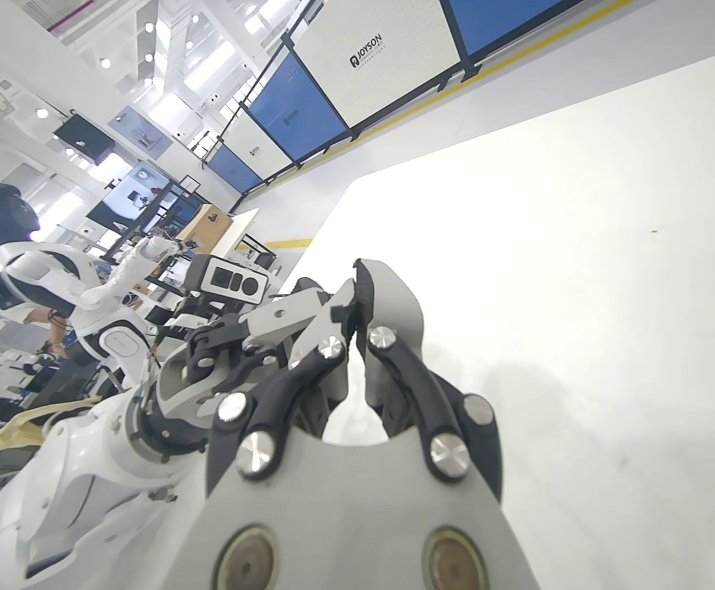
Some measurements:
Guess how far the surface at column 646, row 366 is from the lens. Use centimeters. 17.1
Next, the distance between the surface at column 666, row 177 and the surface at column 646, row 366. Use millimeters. 175
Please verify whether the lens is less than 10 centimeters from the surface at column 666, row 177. No
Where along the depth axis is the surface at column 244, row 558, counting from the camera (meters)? 0.042
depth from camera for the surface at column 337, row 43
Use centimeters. 225.2
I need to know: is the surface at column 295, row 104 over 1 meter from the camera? Yes
